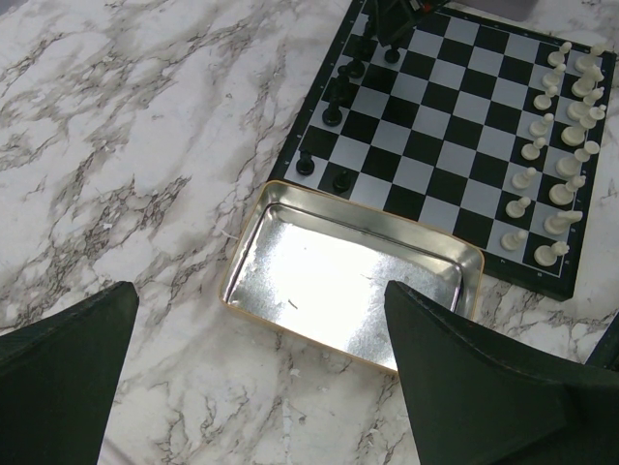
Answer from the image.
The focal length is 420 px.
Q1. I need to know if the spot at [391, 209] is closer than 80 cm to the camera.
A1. yes

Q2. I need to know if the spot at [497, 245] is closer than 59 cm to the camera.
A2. yes

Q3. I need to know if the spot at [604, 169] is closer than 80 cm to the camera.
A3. yes

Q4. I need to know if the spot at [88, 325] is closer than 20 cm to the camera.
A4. yes

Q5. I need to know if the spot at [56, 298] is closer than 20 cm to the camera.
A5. no

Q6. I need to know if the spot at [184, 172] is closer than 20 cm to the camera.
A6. no

